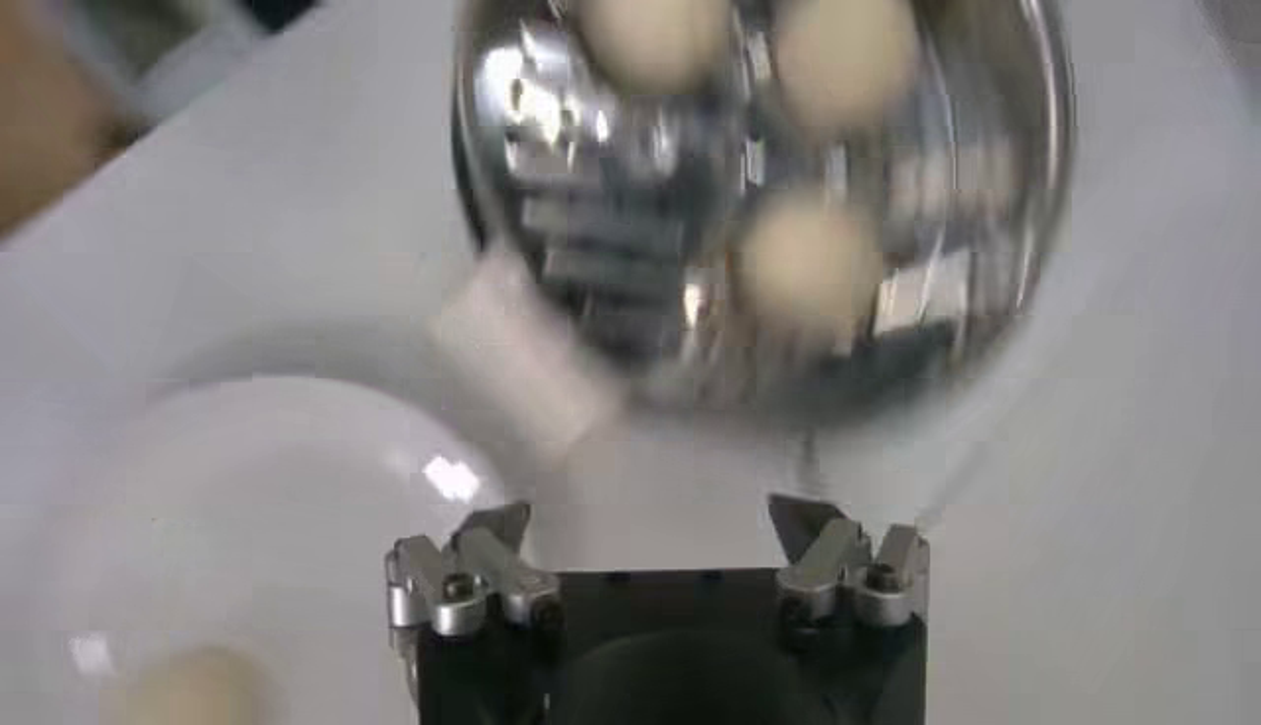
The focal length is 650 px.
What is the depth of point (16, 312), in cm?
39.1
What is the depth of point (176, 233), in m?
0.41
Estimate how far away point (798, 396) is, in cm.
32.7
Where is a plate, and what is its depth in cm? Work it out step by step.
Location: (257, 489)
Endpoints: (266, 680), (269, 379)
Size in pixels = √((269 − 266)² + (680 − 379)²) = 301 px
Physical size ≈ 20.0 cm
Distance from the camera = focal length × physical size ÷ size in pixels = 650 × 20.0 ÷ 301 = 43.2 cm
